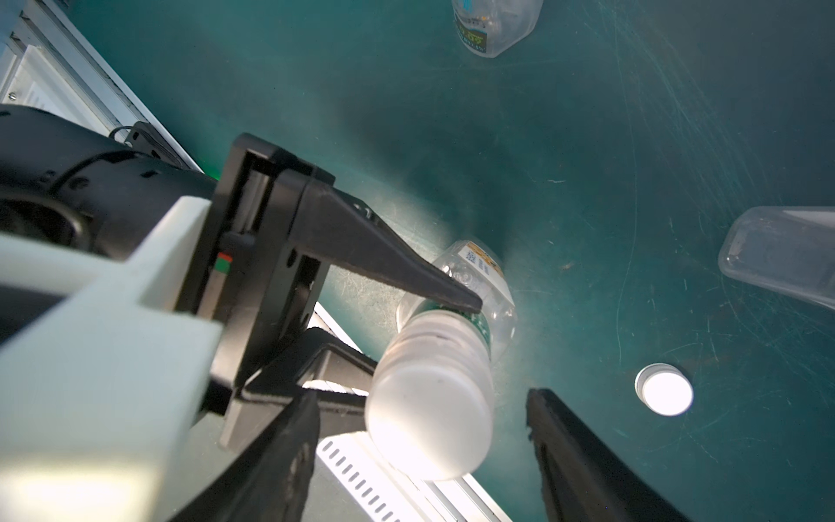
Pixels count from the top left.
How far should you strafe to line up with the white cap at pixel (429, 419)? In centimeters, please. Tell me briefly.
0.3 cm to the right to line up with the white cap at pixel (429, 419).
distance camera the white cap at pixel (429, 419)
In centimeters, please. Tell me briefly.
About 8.8 cm.
